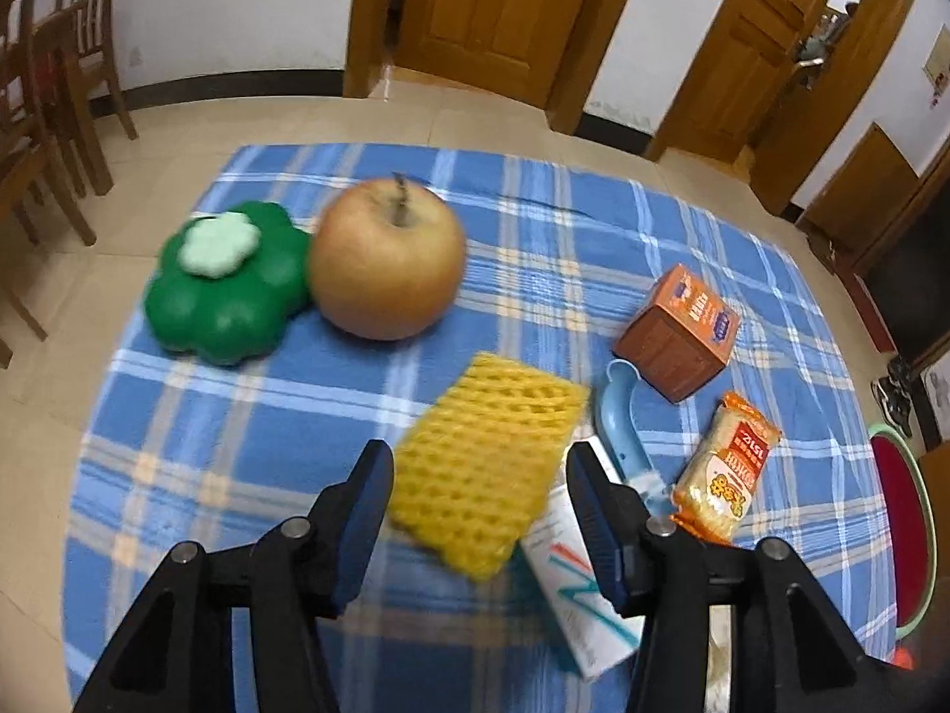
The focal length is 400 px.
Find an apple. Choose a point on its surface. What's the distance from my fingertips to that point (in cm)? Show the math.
Where the fingertips would meet: pixel (483, 451), depth: about 13.1 cm
Apple: pixel (387, 260), depth: about 14.2 cm
Ahead = object depth - fingertip depth = 14.2 - 13.1 = 1.1 cm
Right of the fingertips: about -3.5 cm
Down from the fingertips: about -6.6 cm
Straight-line distance = sqrt(ahead^2 + right^2 + down^2) = sqrt(1.1^2 + (-3.5)^2 + (-6.6)^2) = 7.6 cm
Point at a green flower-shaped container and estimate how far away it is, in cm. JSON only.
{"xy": [227, 282], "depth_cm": 14.9}
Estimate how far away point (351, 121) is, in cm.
127.3
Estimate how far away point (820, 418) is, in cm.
22.0
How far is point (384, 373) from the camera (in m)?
0.174
